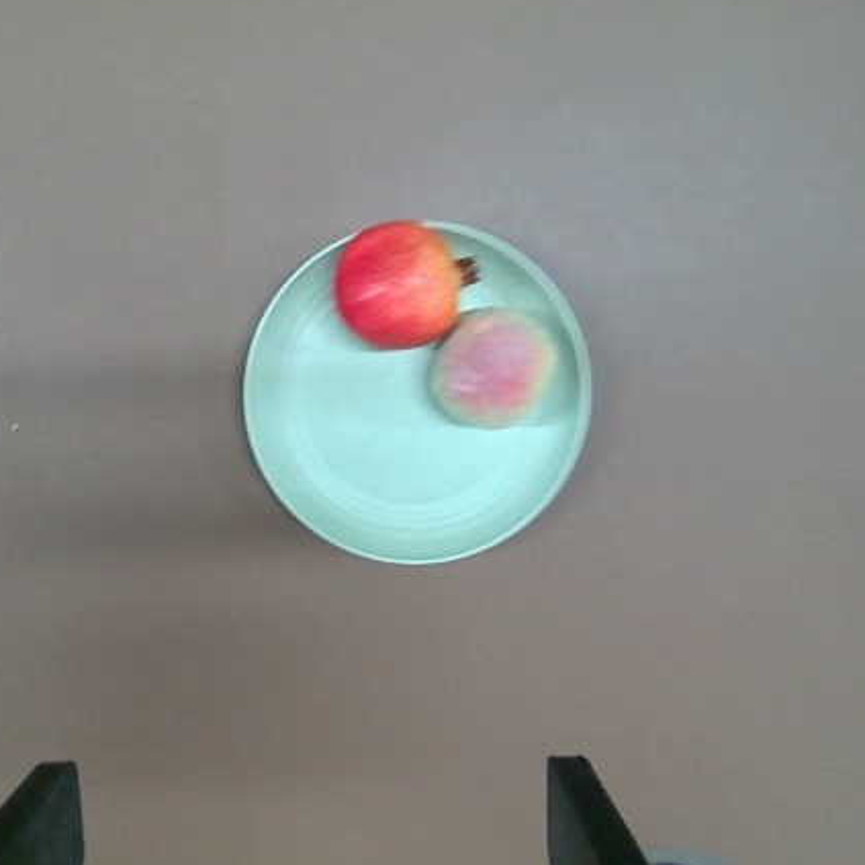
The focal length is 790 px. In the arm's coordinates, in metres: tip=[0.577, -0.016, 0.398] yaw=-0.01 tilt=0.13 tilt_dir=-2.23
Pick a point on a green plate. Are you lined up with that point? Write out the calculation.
Green plate: at (383, 481)
Spot straight below the gripper: (389, 446)
Offset right in the picture ~ -0.005 m
Offset up in the picture ~ -0.024 m
Picture right, in the arm's axes = (cos(yaw), sin(yaw)) = (cos(-0.01), sin(-0.01)) = (1.000, -0.010)
Picture up, in the arm's axes = (-sin(yaw), cos(yaw)) = (0.010, 1.000)
Move = offset right * picture right + offset up * picture up = -0.005 * (1.000, -0.010) + (-0.024) * (0.010, 1.000) = (-0.005, -0.024) m
Goal = tip + move = (0.577, -0.016) + (-0.005, -0.024) = (0.572, -0.040) m
Length of the move = sqrt((-0.005)**2 + (-0.024)**2) = 0.025 m
Lined up (within 0.02 m)? 0.025 >= 0.02, so no
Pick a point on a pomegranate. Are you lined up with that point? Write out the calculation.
Pomegranate: at (397, 285)
Spot straight below the gripper: (389, 446)
Offset right in the picture ~ 0.008 m
Offset up in the picture ~ 0.105 m
Picture right, in the arm's axes = (cos(yaw), sin(yaw)) = (cos(-0.01), sin(-0.01)) = (1.000, -0.010)
Picture up, in the arm's axes = (-sin(yaw), cos(yaw)) = (0.010, 1.000)
Move = offset right * picture right + offset up * picture up = 0.008 * (1.000, -0.010) + 0.105 * (0.010, 1.000) = (0.009, 0.105) m
Goal = tip + move = (0.577, -0.016) + (0.009, 0.105) = (0.586, 0.089) m
Length of the move = sqrt(0.009**2 + 0.105**2) = 0.105 m
Lined up (within 0.02 m)? 0.105 >= 0.02, so no
